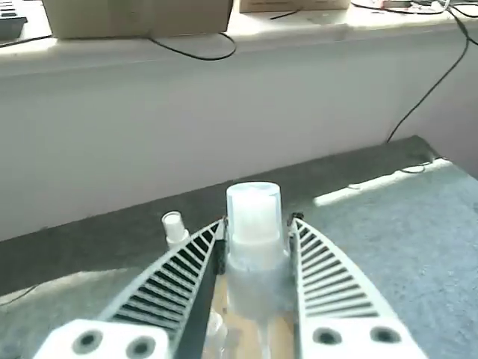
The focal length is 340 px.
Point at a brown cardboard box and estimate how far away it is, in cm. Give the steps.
Location: (75, 19)
Edge pixels: (48, 19), (228, 19)
Apparent size = 228 − 48 = 180 px
Real size ≈ 17.3 cm
Distance = focal length × real size / apparent size = 340 × 17.3 / 180 = 32.7 cm
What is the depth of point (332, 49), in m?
0.510
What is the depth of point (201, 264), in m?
0.111
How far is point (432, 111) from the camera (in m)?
0.713
